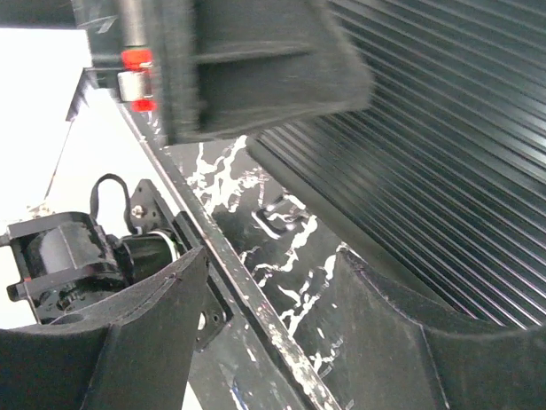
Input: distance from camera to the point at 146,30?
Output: 0.084 m.
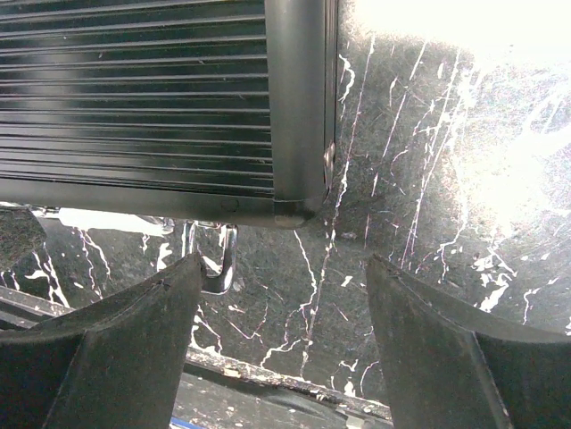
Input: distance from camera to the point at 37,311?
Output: 0.299 m.
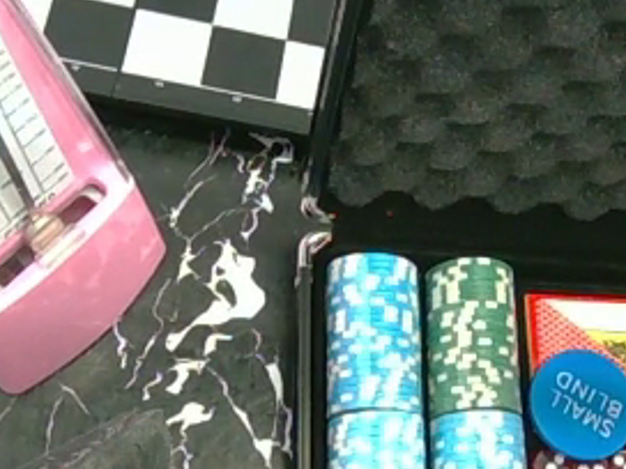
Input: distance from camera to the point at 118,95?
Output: 0.432 m.
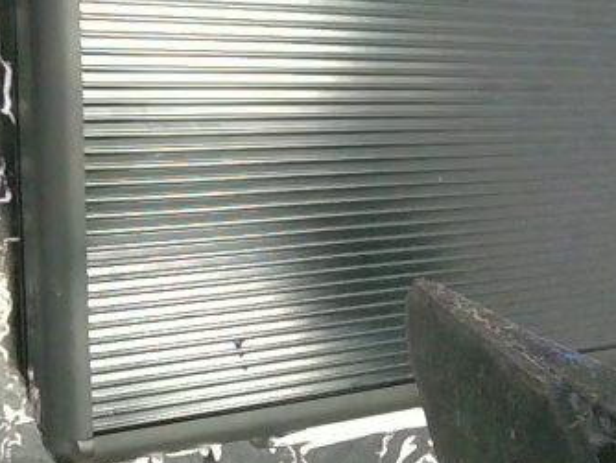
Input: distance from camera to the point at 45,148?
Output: 0.209 m.
